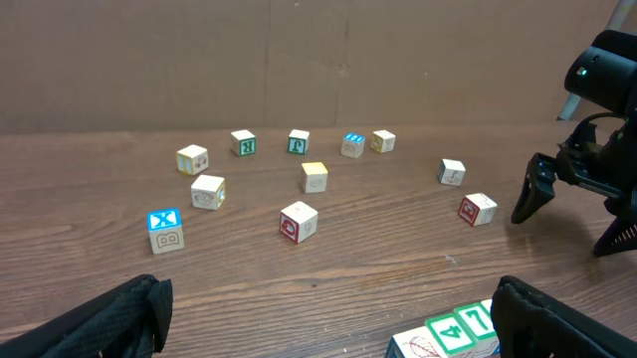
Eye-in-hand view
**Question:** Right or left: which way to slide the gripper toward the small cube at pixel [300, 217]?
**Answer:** left

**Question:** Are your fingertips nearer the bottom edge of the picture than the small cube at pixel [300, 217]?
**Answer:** yes

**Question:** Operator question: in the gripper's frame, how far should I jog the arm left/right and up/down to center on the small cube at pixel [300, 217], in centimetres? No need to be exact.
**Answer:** 2 left and 12 down

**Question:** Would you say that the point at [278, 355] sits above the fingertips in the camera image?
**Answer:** no

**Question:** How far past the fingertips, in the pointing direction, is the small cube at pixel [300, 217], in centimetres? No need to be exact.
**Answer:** 23

